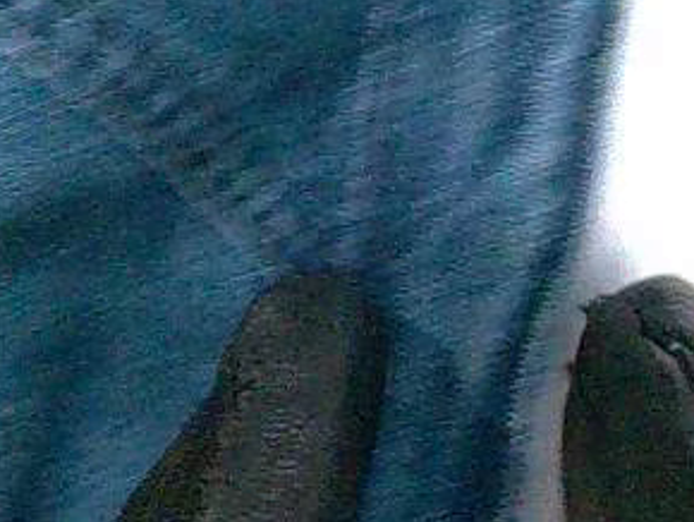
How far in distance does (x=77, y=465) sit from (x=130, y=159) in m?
0.031

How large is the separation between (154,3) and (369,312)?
0.036m

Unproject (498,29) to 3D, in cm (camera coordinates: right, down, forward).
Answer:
(1.6, -2.5, 10.3)

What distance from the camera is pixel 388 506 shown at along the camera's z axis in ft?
0.313

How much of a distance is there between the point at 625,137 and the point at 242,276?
0.045 metres

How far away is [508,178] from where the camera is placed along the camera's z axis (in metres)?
0.101

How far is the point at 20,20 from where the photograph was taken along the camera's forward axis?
0.296 ft

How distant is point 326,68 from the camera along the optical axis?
10.2cm

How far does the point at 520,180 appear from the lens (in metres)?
0.100

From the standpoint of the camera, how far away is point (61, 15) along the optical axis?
0.090 m

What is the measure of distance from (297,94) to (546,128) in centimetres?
2.6

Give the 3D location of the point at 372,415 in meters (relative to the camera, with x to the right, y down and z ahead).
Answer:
(0.002, 0.014, 0.085)

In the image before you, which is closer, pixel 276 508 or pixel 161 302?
pixel 276 508

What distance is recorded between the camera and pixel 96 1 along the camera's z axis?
0.091 m

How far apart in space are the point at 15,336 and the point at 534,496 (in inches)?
2.13

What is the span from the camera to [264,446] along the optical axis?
0.223 feet

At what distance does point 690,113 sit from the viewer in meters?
0.104

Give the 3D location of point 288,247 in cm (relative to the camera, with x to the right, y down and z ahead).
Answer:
(-0.6, -0.1, 10.4)

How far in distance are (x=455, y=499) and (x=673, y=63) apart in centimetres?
5.3

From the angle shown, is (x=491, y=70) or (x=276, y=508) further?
(x=491, y=70)
